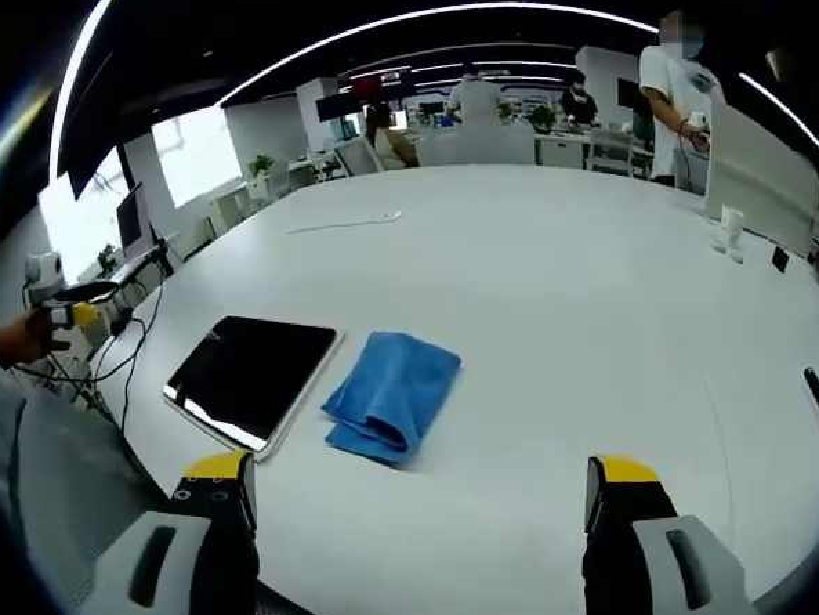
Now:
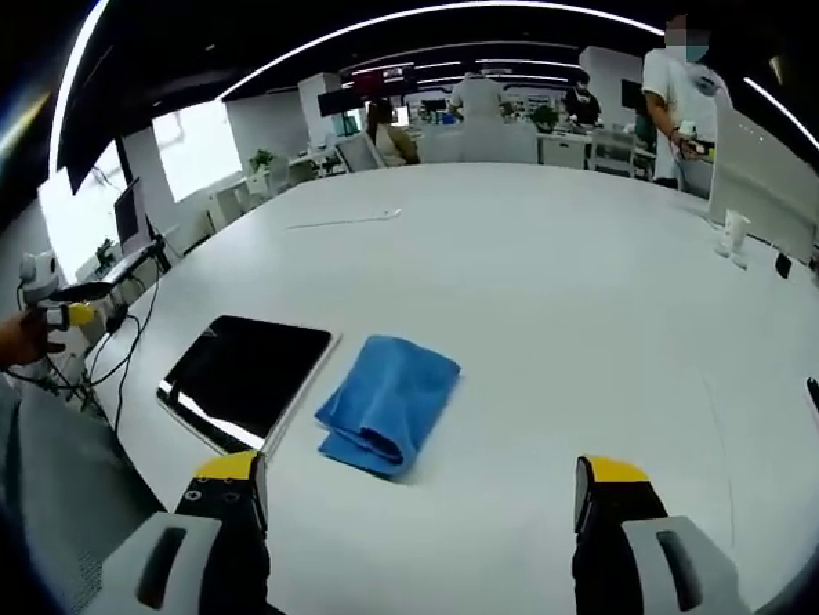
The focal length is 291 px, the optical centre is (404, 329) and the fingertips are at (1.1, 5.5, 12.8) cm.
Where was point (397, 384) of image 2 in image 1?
[399, 376]
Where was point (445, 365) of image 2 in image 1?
[446, 358]
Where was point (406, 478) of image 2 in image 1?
[411, 465]
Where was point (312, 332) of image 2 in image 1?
[317, 330]
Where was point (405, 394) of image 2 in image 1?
[408, 386]
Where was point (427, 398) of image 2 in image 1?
[429, 389]
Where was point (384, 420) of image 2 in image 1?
[388, 410]
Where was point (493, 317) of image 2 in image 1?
[492, 313]
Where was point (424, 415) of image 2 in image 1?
[427, 405]
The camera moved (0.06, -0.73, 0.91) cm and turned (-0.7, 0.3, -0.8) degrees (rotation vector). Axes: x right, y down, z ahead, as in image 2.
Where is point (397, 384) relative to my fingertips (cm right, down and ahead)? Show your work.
In image 1: (399, 376)
Lens distortion: small
With the camera's turn undone = (399, 376) rotated by (0.7, -0.3, 0.8) degrees = (397, 372)
Disparity in y = 372 − 384 = -12 px
Pixels from centre = 372 − 329 = 43 px
Depth = (focal length × move down − pixels from centre × move ahead) ÷ disparity = (291 × (-0.73) − 43 × 0.91) ÷ (-12) = (-212.43 − 39.13) ÷ (-12) = -251.56 ÷ (-12) = 21.0 cm
Right of the camera = (x − centre x) × depth ÷ focal length = (397 − 404) × 21.0 ÷ 291 = -0.5 cm
Down from the camera = (y − centre y) × depth ÷ focal length = (384 − 329) × 21.0 ÷ 291 = 4.0 cm
Offset = (right, down, depth) − fingertips = (-0.5, 4.0, 21.0) − (1.1, 5.5, 12.8) = (-1.6, -1.5, 8.2) cm
If I closed now, would that point be between the fingertips? no
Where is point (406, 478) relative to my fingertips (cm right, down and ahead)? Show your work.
In image 1: (411, 465)
Lens distortion: too large to triangulate
Estimated depth ≈ 17.4 cm
Right of the camera ≈ 0.1 cm
Down from the camera ≈ 9.8 cm
Offset = (right, down, depth) − fingertips = (0.1, 9.8, 17.4) − (1.1, 5.5, 12.8) = (-1.0, 4.3, 4.6) cm
If I closed now, would that point be between the fingertips? no
